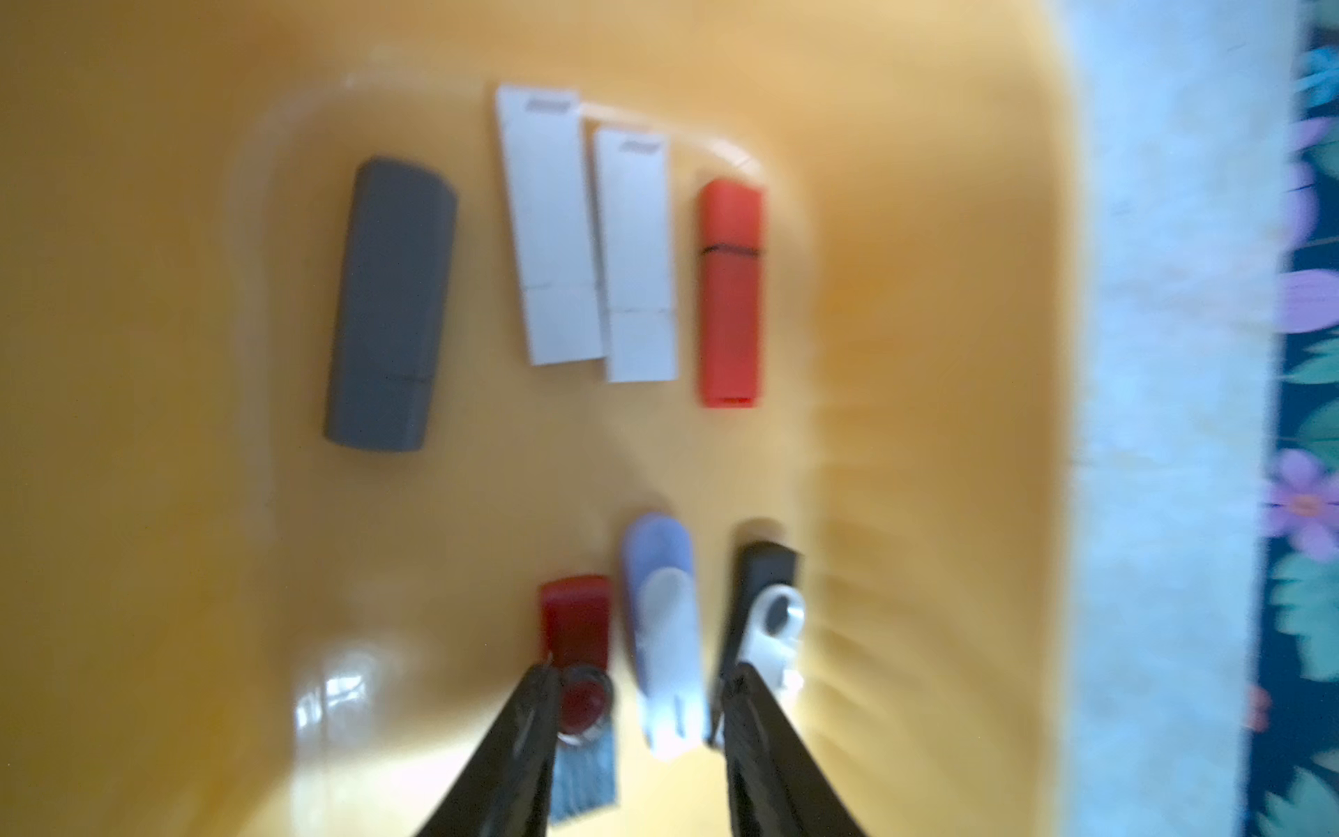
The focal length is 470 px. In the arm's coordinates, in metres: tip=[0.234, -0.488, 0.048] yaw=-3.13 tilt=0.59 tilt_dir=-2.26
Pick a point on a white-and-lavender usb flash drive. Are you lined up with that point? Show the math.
White-and-lavender usb flash drive: pixel (662, 617)
Where the gripper would land: (617, 637)
Error right in the image ≈ 0.009 m
Error up in the image ≈ 0.006 m
Image right, in the arm's axes = (cos(yaw), sin(yaw)) = (cos(-3.13), sin(-3.13)) = (-1.000, -0.012)
Image up, in the arm's axes = (-sin(yaw), cos(yaw)) = (0.012, -1.000)
Move = error right × image right + error up × image up = 0.009 × (-1.000, -0.012) + 0.006 × (0.012, -1.000) = (-0.009, -0.006) m
New position = tip + move = (0.234, -0.488) + (-0.009, -0.006) = (0.225, -0.494) m
Distance to move = √((-0.009)² + (-0.006)²) = 0.011 m
Lined up (within 0.02 m)? 0.011 < 0.02, so yes
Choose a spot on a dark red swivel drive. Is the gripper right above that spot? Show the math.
Dark red swivel drive: pixel (577, 623)
Where the gripper would land: (617, 637)
Error right in the image ≈ -0.010 m
Error up in the image ≈ 0.005 m
Image right, in the arm's axes = (cos(yaw), sin(yaw)) = (cos(-3.13), sin(-3.13)) = (-1.000, -0.012)
Image up, in the arm's axes = (-sin(yaw), cos(yaw)) = (0.012, -1.000)
Move = error right × image right + error up × image up = -0.010 × (-1.000, -0.012) + 0.005 × (0.012, -1.000) = (0.010, -0.005) m
New position = tip + move = (0.234, -0.488) + (0.010, -0.005) = (0.244, -0.493) m
Distance to move = √(0.010² + (-0.005)²) = 0.011 m
Lined up (within 0.02 m)? 0.011 < 0.02, so yes
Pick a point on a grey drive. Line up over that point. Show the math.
Grey drive: pixel (392, 305)
Where the gripper would land: (617, 637)
Error right in the image ≈ -0.047 m
Error up in the image ≈ 0.072 m
Image right, in the arm's axes = (cos(yaw), sin(yaw)) = (cos(-3.13), sin(-3.13)) = (-1.000, -0.012)
Image up, in the arm's axes = (-sin(yaw), cos(yaw)) = (0.012, -1.000)
Move = error right × image right + error up × image up = -0.047 × (-1.000, -0.012) + 0.072 × (0.012, -1.000) = (0.048, -0.071) m
New position = tip + move = (0.234, -0.488) + (0.048, -0.071) = (0.282, -0.559) m
Distance to move = √(0.048² + (-0.071)²) = 0.086 m
Lined up before the move (within 0.02 m)? 0.086 ≥ 0.02, so no
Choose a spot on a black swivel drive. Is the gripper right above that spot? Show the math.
Black swivel drive: pixel (761, 587)
Where the gripper would land: (617, 637)
Error right in the image ≈ 0.040 m
Error up in the image ≈ 0.007 m
Image right, in the arm's axes = (cos(yaw), sin(yaw)) = (cos(-3.13), sin(-3.13)) = (-1.000, -0.012)
Image up, in the arm's axes = (-sin(yaw), cos(yaw)) = (0.012, -1.000)
Move = error right × image right + error up × image up = 0.040 × (-1.000, -0.012) + 0.007 × (0.012, -1.000) = (-0.040, -0.007) m
New position = tip + move = (0.234, -0.488) + (-0.040, -0.007) = (0.194, -0.495) m
Distance to move = √((-0.040)² + (-0.007)²) = 0.041 m
Lined up (within 0.02 m)? 0.041 ≥ 0.02, so no
